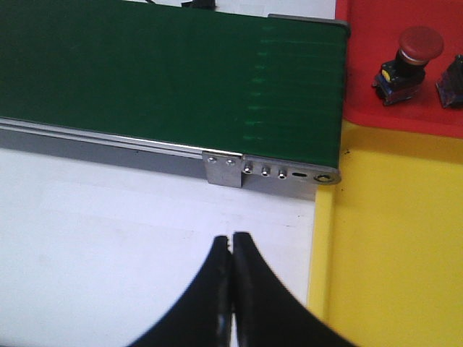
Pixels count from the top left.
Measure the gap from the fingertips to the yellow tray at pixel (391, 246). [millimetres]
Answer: Distance is 249 millimetres.
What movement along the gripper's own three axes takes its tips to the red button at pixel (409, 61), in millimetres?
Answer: 154 millimetres right, 46 millimetres up and 234 millimetres forward to get there.
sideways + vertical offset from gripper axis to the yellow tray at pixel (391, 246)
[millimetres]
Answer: In the gripper frame, pointing the fingers straight at the yellow tray at pixel (391, 246) calls for a shift of 139 millimetres right and 108 millimetres down.
